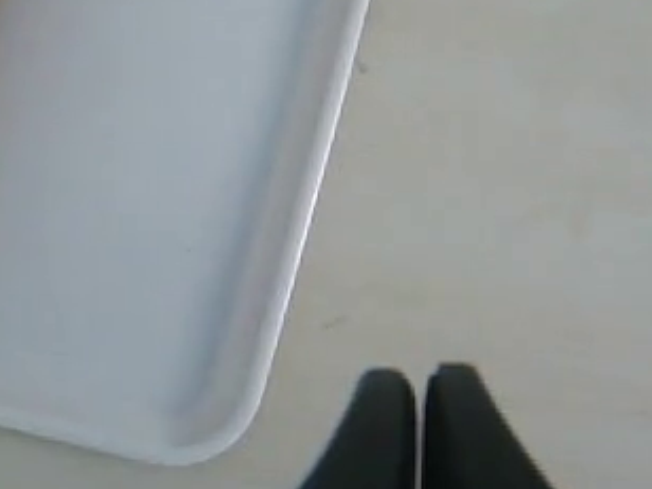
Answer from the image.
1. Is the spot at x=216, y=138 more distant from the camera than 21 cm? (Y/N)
Y
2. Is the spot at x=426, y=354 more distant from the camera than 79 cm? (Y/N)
N
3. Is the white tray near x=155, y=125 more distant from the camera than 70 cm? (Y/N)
N
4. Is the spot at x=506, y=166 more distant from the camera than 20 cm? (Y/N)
Y
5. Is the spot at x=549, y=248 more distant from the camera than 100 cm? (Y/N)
N
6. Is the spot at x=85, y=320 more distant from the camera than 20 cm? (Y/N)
Y
